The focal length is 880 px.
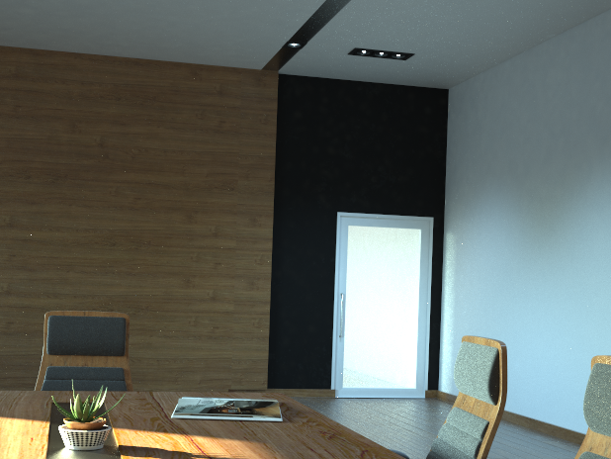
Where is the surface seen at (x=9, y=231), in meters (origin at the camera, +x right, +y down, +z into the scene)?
(-3.14, 0.03, 9.18)

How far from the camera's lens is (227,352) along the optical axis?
31.9ft

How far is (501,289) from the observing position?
9148mm

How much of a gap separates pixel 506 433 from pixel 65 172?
5.25 meters

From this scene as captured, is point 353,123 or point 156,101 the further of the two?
point 353,123

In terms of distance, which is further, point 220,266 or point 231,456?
point 220,266

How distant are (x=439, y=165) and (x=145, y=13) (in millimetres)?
4190

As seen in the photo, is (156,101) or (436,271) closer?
(156,101)

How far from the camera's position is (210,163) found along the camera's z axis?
386 inches

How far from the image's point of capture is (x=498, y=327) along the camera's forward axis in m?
9.16

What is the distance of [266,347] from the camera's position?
32.3 ft

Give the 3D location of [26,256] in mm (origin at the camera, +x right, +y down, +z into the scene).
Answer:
(-2975, 288, 9207)

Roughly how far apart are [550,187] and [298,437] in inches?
244

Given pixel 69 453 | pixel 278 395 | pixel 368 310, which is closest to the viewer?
pixel 69 453

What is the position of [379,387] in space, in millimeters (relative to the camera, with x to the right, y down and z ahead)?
(870, 1867, 10320)

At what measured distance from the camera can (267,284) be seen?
32.5ft

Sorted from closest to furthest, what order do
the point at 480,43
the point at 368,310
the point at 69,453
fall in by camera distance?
the point at 69,453 → the point at 480,43 → the point at 368,310

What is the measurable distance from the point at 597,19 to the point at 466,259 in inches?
124

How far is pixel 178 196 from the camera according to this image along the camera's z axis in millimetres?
9680

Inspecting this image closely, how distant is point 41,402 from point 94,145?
6508 millimetres

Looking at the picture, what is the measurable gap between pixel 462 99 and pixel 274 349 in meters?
3.62

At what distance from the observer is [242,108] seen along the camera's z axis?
9.93m

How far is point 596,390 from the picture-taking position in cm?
232
